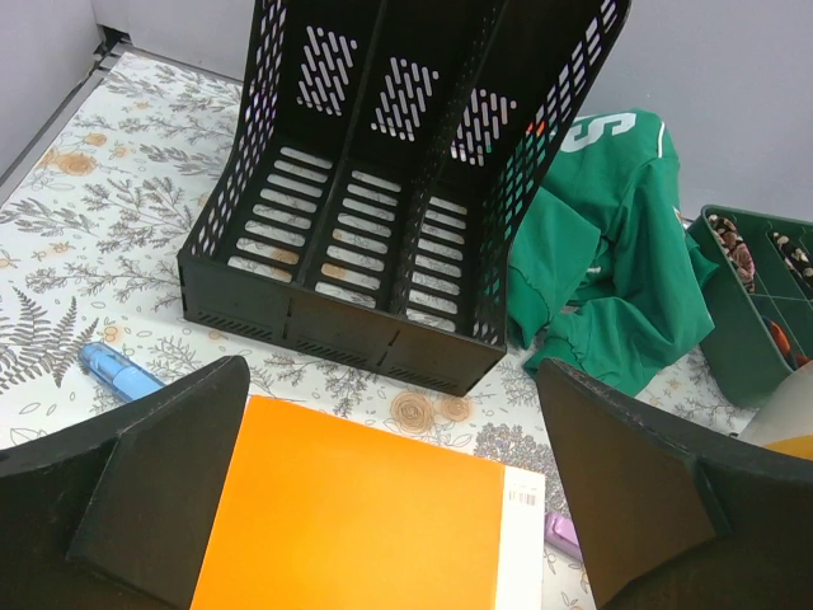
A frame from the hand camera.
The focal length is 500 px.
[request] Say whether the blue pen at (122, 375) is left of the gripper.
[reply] yes
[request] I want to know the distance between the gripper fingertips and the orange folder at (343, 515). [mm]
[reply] Something like 253 mm.
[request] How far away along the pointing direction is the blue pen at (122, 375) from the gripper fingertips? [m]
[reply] 0.112 m in the pointing direction.
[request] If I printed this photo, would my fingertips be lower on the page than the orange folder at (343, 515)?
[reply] No.
